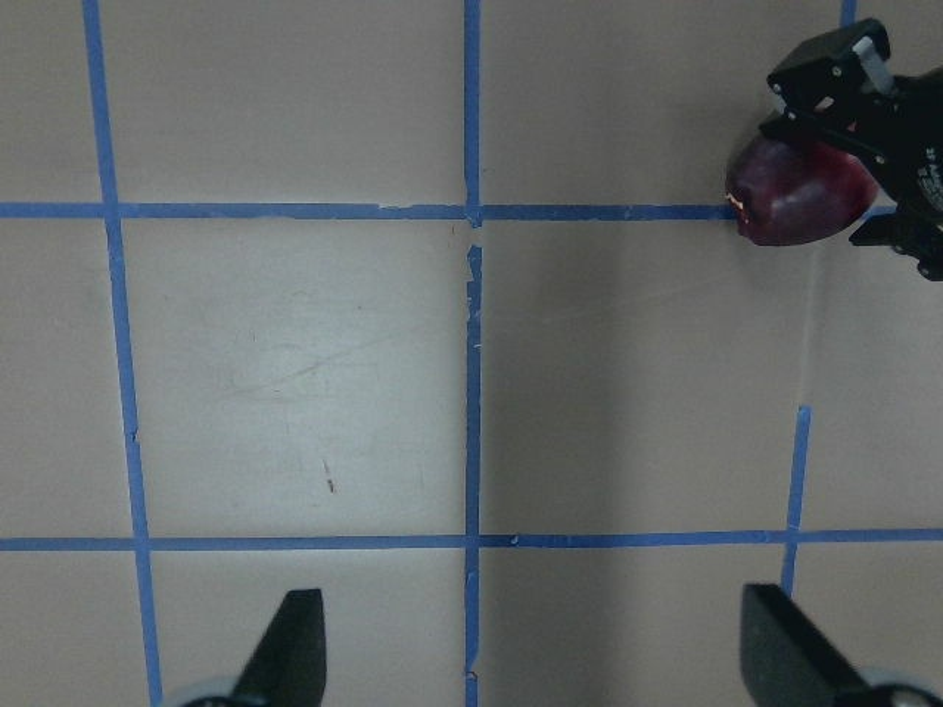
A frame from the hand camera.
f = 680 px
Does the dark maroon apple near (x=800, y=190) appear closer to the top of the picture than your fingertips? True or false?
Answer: True.
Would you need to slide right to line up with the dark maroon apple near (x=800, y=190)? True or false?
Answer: true
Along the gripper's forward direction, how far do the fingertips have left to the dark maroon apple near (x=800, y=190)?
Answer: Estimated 26.4 centimetres.
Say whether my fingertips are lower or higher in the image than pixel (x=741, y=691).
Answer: The fingertips are higher in the image.
